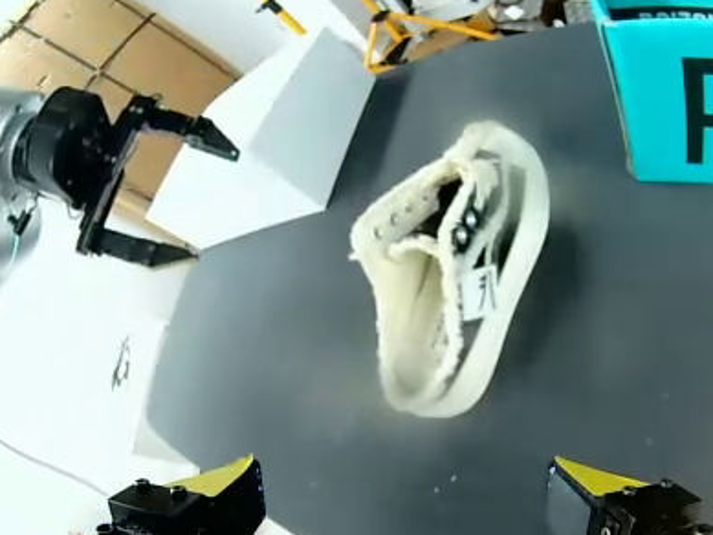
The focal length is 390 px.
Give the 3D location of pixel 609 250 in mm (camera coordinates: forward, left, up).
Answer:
(254, -192, 20)

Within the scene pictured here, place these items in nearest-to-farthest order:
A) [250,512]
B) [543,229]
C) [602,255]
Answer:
[250,512], [602,255], [543,229]

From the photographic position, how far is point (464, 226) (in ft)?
0.811

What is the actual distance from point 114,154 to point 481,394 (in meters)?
0.343

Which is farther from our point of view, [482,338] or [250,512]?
[482,338]

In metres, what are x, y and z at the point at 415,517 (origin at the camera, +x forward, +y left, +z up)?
(0.254, -0.041, -0.193)

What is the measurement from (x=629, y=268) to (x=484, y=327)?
0.123 meters

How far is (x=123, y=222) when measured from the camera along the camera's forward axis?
4.371ft

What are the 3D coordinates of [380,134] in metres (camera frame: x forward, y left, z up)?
(0.527, -0.029, 0.189)

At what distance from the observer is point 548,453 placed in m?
0.217

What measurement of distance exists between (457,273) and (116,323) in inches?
58.63

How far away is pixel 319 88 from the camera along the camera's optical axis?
1.717 ft

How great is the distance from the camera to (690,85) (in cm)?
15.8

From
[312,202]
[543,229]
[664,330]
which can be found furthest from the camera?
[312,202]

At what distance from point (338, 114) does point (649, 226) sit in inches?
17.53

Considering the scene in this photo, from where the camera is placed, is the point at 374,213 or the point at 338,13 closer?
the point at 374,213

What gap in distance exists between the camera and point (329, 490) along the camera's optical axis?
316mm

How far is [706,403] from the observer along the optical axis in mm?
160

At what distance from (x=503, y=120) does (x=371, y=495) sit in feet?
1.332

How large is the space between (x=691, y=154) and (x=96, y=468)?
72.48 inches

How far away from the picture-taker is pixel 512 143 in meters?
0.290

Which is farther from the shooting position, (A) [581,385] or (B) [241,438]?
(B) [241,438]

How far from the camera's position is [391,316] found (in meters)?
0.299
